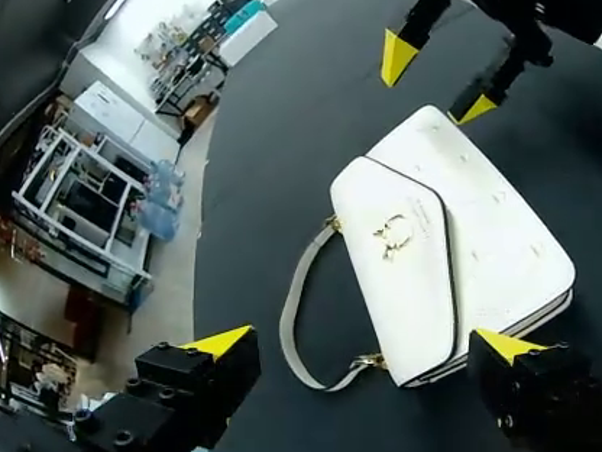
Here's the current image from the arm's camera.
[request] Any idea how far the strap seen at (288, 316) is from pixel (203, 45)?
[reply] Around 541.3 centimetres
